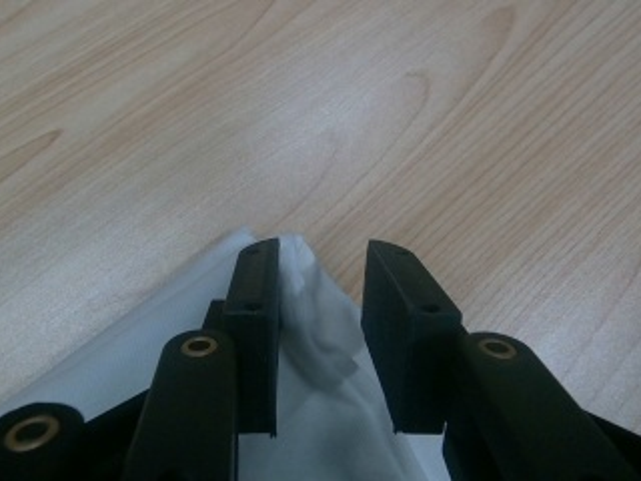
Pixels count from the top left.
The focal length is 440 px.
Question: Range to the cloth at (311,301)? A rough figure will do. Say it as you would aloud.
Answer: five inches

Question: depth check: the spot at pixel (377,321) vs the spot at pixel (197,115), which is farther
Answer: the spot at pixel (197,115)

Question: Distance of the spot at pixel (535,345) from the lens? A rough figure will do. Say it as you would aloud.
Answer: five inches

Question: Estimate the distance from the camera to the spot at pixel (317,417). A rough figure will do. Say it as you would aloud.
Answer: four inches

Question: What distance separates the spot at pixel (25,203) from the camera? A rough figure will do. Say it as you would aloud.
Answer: five inches

